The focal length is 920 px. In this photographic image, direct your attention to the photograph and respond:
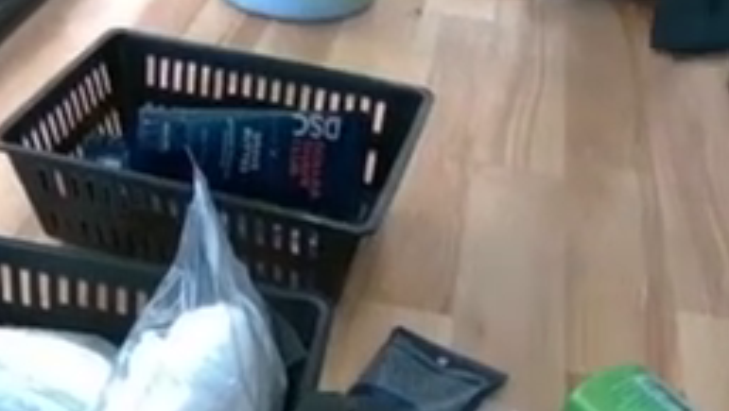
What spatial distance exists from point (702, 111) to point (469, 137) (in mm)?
138

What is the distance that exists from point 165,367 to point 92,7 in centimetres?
41.6

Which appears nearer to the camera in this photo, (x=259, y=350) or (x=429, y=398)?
(x=259, y=350)

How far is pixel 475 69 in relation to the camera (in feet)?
1.803

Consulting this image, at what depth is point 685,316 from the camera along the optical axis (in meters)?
0.386

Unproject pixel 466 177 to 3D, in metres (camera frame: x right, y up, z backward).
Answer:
(0.047, 0.013, -0.455)

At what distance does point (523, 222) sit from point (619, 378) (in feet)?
0.405

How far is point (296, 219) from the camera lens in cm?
33.0

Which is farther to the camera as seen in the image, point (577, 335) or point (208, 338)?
point (577, 335)

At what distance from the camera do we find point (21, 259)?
0.296 m

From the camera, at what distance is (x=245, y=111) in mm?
390

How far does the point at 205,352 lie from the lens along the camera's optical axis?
0.716 feet

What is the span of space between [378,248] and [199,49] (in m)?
0.123

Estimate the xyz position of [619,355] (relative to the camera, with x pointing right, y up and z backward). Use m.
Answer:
(0.097, -0.058, -0.362)

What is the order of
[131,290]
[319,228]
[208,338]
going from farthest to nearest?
[319,228] > [131,290] > [208,338]

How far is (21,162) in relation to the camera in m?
0.346

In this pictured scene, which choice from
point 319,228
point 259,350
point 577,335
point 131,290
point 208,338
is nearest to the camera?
point 208,338

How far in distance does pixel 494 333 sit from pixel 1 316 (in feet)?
0.612

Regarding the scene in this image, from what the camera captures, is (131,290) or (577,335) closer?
(131,290)

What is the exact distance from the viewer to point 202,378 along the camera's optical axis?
21.3cm

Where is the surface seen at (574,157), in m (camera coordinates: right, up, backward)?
(0.103, 0.023, -0.479)

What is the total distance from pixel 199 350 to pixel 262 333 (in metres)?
0.038

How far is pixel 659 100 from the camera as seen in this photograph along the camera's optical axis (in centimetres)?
53.9
